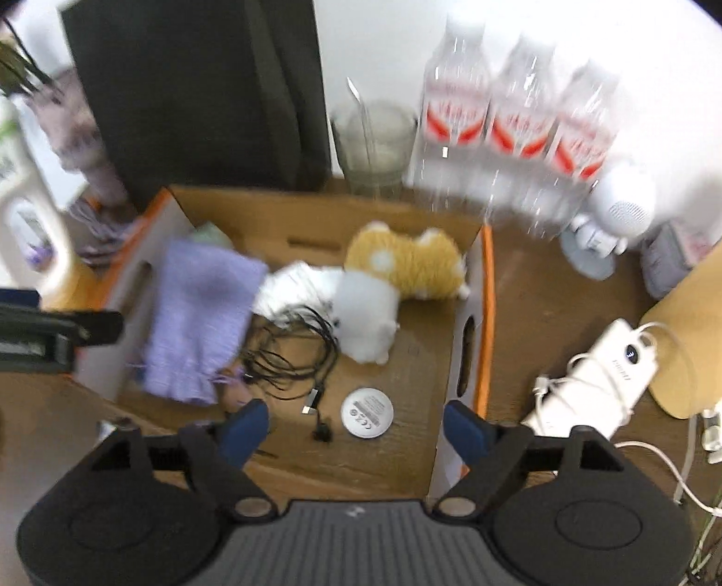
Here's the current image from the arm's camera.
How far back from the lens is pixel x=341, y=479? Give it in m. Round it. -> 0.24 m
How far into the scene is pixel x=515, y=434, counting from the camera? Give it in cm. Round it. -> 8 cm
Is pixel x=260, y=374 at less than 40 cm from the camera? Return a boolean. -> true
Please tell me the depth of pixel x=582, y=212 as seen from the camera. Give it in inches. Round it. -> 13 in
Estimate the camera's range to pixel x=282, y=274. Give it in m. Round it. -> 0.31 m
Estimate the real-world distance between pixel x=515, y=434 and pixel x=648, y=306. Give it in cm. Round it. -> 40 cm
